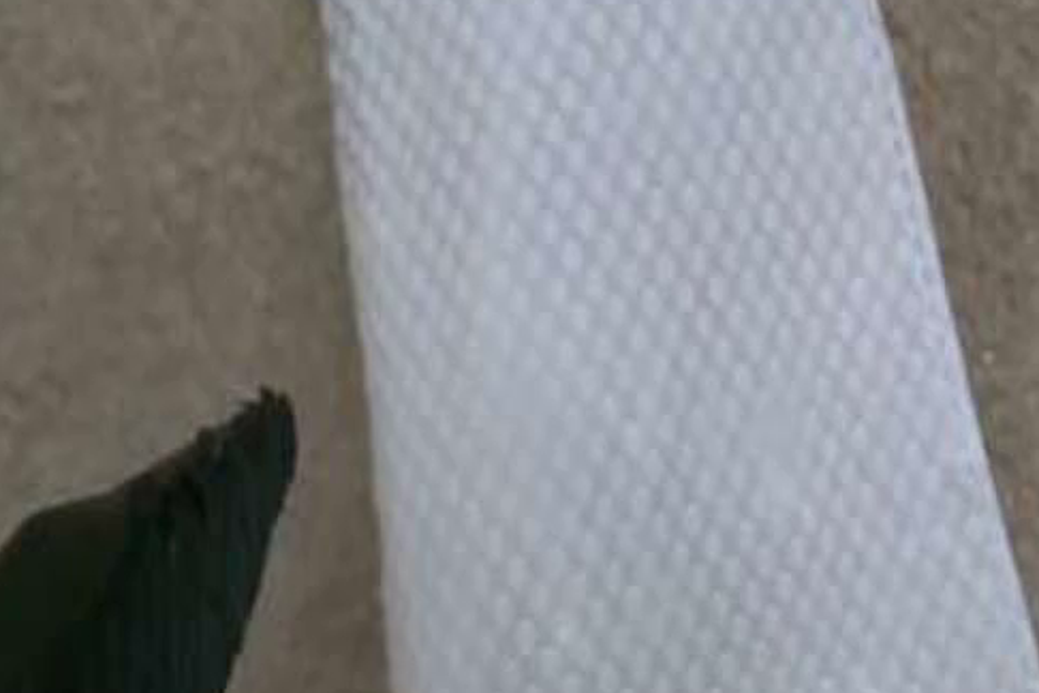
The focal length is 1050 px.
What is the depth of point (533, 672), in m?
0.164
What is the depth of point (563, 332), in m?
0.167
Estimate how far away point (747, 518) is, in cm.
16.9
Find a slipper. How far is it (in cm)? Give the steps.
Position in the image: (680, 518)
Endpoints: (373, 442), (955, 334)
Size in the image = sqrt((955 - 373)^2 + (442 - 334)^2) = 592 px
Actual size ≈ 9.8 cm
Distance from the camera = focal length * actual size / size in the image = 1050 * 9.8 / 592 = 17.4 cm
